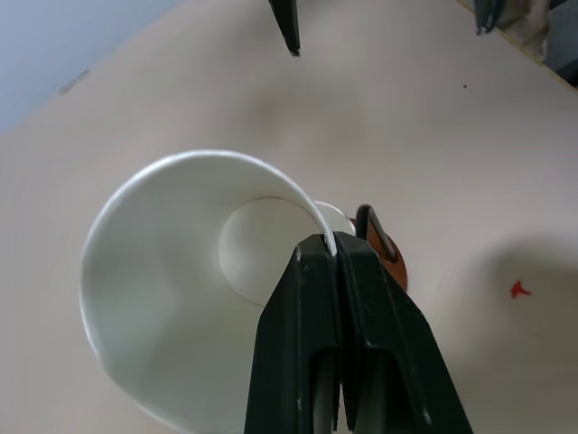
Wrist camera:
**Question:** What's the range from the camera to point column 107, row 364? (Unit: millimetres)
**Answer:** Approximately 86 mm

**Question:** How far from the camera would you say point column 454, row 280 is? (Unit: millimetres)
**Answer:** Approximately 258 mm

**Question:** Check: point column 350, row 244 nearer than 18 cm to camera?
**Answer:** Yes

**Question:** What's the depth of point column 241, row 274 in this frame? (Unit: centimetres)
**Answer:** Approximately 15.9 cm

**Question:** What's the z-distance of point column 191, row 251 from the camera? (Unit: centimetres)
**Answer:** Approximately 14.0 cm

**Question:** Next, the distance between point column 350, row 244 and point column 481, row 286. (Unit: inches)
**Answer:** Approximately 8.4 in

